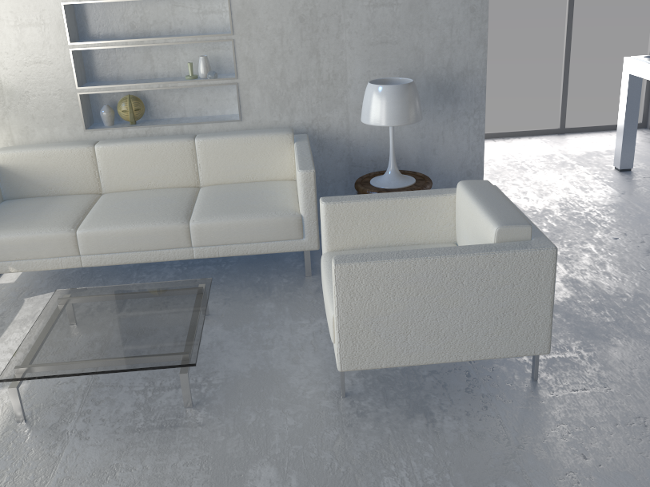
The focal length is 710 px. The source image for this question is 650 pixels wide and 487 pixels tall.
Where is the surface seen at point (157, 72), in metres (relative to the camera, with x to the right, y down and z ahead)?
(-1.03, -1.05, 4.33)

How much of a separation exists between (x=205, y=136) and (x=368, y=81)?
1024mm

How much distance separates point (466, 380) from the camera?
2.80 m

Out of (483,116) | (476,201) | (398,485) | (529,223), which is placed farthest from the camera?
(483,116)

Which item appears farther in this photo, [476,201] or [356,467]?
[476,201]

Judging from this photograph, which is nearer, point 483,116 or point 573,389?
point 573,389

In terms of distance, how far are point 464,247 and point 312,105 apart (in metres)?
2.02

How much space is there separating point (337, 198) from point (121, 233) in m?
1.19

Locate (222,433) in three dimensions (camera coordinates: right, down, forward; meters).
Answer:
(-0.37, 0.69, 2.58)

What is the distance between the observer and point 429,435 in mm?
2499

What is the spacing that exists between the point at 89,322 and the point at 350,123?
2.04 m

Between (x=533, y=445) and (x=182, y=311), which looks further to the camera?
(x=182, y=311)

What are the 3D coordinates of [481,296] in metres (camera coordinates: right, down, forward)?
(0.56, 0.19, 2.54)

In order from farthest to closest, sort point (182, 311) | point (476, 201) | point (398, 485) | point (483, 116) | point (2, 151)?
1. point (483, 116)
2. point (2, 151)
3. point (182, 311)
4. point (476, 201)
5. point (398, 485)

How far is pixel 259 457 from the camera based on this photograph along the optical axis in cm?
244

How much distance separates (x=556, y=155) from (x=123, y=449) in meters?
4.34

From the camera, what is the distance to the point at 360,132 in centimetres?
434

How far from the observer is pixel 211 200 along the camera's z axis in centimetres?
386

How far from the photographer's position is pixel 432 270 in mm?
2486

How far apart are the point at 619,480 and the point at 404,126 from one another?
2603 millimetres

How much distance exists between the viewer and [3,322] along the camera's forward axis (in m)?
3.47

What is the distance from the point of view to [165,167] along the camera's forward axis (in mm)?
4093

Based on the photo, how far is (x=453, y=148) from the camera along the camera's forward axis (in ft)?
14.5
